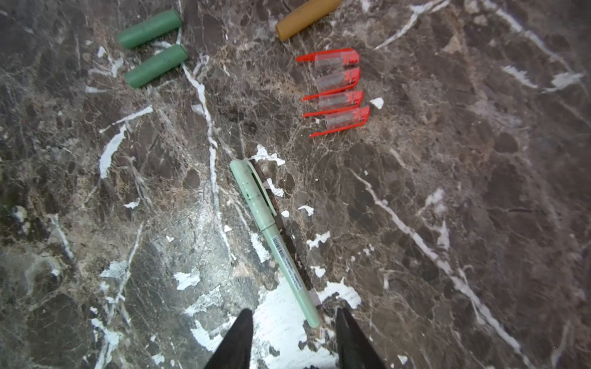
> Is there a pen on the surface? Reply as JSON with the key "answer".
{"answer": "yes"}
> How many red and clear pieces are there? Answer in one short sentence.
There are four red and clear pieces.
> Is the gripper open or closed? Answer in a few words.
It is open.
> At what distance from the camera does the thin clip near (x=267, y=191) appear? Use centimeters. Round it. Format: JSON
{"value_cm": 18}
